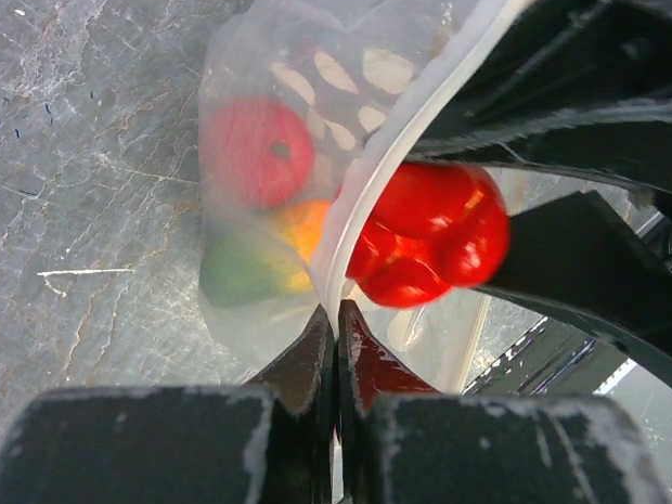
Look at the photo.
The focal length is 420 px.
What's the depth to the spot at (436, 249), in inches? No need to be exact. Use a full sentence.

The estimated depth of the spot at (436, 249) from the camera is 6 in.

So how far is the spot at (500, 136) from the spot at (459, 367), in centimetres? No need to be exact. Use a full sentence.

The actual distance between the spot at (500, 136) and the spot at (459, 367) is close to 35 cm.

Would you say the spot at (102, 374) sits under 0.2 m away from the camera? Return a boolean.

false

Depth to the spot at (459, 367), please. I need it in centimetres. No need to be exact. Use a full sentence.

The spot at (459, 367) appears at a camera distance of 41 cm.

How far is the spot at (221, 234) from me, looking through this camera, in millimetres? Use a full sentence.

In camera coordinates, the spot at (221, 234) has a depth of 345 mm.

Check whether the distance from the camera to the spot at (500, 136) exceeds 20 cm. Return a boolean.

false

